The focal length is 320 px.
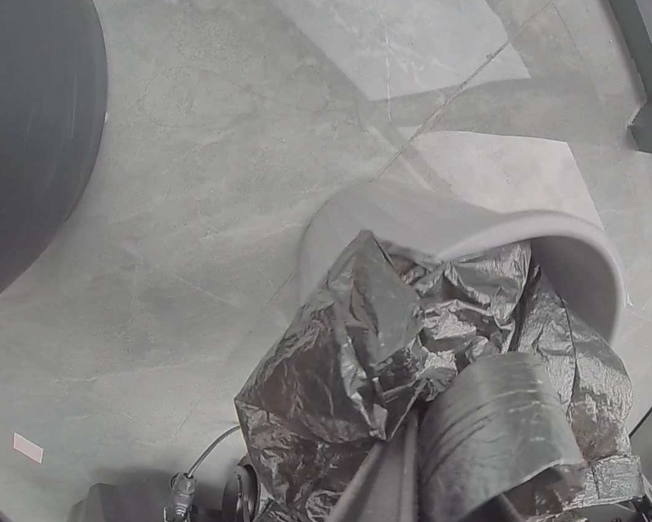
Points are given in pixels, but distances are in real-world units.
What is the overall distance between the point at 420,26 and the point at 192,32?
227mm

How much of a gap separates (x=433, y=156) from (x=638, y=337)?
90.8 cm

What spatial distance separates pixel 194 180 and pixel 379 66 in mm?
216

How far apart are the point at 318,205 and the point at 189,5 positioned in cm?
23.6

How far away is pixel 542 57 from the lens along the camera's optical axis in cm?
30.0

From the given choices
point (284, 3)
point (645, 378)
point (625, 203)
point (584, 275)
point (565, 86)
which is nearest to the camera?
point (584, 275)

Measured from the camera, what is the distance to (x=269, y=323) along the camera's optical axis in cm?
38.6

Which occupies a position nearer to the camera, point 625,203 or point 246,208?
point 246,208

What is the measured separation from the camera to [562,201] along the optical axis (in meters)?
0.393

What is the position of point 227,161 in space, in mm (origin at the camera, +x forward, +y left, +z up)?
(308, 99, 95)

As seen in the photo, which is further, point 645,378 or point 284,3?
point 645,378

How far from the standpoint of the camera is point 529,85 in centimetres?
31.5

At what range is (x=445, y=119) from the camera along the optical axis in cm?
32.2

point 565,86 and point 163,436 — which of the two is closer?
point 565,86

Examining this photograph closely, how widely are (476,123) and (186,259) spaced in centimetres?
36.0

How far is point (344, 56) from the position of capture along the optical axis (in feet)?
0.928

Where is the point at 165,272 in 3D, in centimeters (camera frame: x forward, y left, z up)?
(34.0, 17.4, -1.3)

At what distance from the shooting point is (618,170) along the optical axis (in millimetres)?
389

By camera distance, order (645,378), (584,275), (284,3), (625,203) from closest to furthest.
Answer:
(584,275), (284,3), (625,203), (645,378)

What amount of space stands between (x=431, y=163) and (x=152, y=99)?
0.975 ft

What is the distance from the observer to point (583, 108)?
33.5 cm

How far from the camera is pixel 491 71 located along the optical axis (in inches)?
11.96

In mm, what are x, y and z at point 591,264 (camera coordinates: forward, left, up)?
(148, -158, -3)
